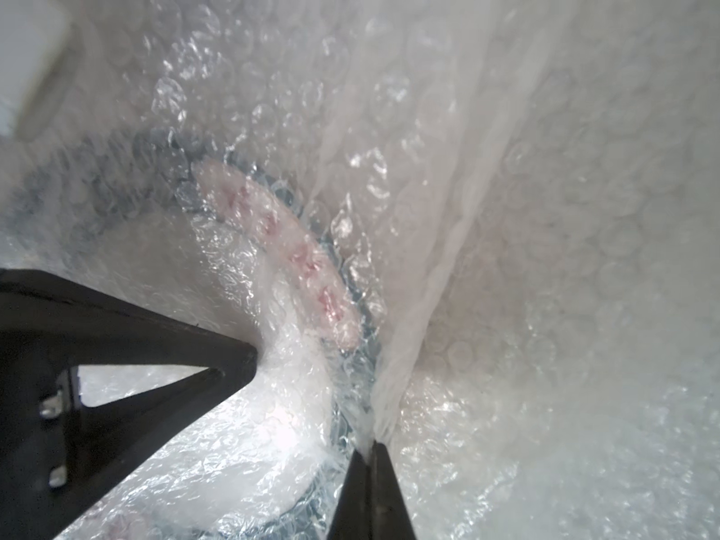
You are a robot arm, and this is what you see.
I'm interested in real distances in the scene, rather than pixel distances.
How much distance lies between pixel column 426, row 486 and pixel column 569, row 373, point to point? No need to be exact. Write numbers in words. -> eight centimetres
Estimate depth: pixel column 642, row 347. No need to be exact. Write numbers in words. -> eleven centimetres
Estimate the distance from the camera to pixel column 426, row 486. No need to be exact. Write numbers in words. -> thirteen centimetres
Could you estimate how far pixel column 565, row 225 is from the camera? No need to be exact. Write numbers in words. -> eleven centimetres
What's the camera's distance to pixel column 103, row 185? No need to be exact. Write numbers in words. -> thirteen centimetres
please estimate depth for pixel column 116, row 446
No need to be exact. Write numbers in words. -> ten centimetres
